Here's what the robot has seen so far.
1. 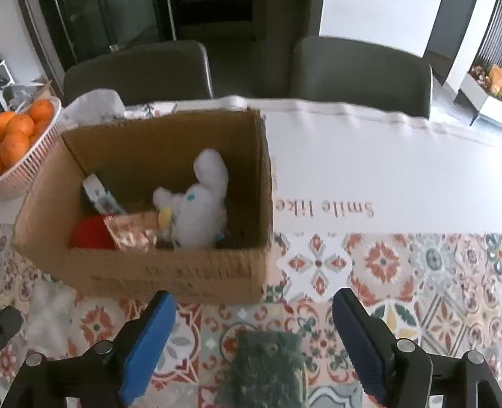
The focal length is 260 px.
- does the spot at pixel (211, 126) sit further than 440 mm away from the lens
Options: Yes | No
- No
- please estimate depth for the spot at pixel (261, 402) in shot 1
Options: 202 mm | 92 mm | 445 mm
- 202 mm
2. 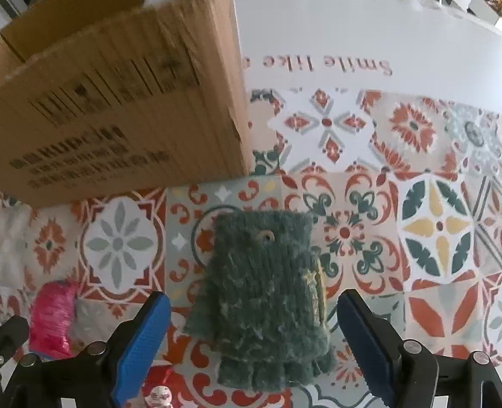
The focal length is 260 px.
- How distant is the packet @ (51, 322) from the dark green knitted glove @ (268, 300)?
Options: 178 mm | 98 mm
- 178 mm
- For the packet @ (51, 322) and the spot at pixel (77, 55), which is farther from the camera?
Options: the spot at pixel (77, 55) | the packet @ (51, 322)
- the packet @ (51, 322)
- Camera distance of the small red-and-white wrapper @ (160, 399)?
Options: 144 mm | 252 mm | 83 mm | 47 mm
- 144 mm
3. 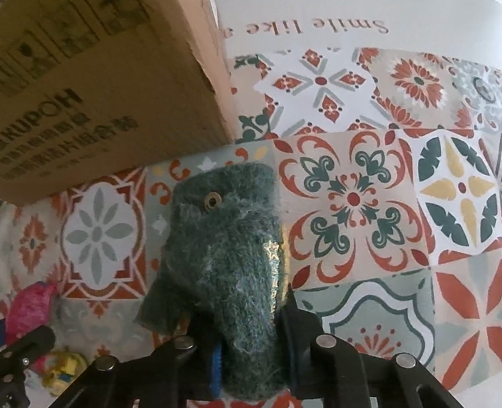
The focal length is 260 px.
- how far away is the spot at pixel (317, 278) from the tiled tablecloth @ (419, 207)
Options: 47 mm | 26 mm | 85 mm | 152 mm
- 85 mm
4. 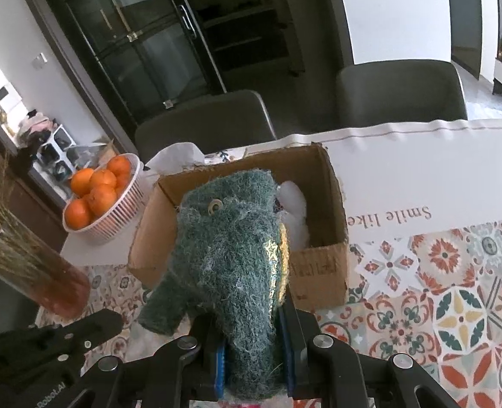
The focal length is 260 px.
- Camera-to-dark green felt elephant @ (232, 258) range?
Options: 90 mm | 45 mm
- 90 mm
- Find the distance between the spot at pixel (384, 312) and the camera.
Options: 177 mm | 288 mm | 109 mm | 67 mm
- 288 mm
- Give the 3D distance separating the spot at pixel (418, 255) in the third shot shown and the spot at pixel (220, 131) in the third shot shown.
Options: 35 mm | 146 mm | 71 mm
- 146 mm
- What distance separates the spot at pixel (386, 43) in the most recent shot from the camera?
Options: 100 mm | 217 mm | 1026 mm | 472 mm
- 1026 mm
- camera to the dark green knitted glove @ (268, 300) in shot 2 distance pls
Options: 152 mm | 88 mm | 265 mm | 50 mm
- 152 mm
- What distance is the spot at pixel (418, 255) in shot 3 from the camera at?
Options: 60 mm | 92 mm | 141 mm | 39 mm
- 141 mm
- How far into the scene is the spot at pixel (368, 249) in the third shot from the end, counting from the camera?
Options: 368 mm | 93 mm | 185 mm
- 185 mm
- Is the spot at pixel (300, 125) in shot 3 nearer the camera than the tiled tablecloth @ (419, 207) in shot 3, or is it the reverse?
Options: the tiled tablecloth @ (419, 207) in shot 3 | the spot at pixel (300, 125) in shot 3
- the tiled tablecloth @ (419, 207) in shot 3
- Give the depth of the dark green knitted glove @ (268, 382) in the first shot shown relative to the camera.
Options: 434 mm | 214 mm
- 214 mm
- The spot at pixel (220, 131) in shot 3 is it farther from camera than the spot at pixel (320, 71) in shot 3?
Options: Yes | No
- No
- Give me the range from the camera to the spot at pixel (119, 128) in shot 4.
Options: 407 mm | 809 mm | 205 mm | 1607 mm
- 1607 mm
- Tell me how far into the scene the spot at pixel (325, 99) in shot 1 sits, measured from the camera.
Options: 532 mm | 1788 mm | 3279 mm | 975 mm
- 532 mm
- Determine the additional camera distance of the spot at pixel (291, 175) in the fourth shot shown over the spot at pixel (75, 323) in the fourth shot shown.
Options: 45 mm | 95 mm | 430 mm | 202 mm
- 202 mm
